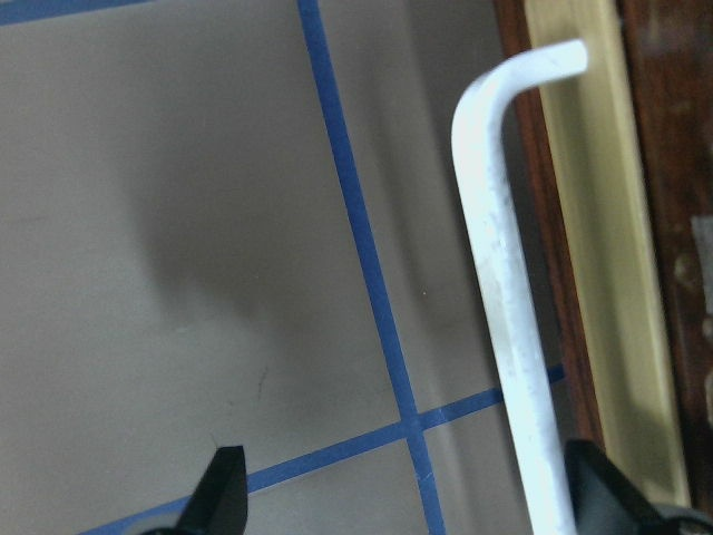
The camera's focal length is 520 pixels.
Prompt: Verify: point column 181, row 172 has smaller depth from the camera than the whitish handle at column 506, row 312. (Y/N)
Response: N

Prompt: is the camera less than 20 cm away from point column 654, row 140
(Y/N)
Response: Y

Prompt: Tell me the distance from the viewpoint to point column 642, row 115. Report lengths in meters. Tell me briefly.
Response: The camera is separated from point column 642, row 115 by 0.14 m.

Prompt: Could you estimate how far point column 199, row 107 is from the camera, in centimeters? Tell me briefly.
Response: Point column 199, row 107 lies at roughly 25 cm from the camera.

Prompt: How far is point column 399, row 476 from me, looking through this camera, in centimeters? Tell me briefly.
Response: In this image, the depth of point column 399, row 476 is roughly 29 cm.

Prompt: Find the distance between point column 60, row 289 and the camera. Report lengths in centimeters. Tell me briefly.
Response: From where the picture was taken, point column 60, row 289 is about 24 cm away.

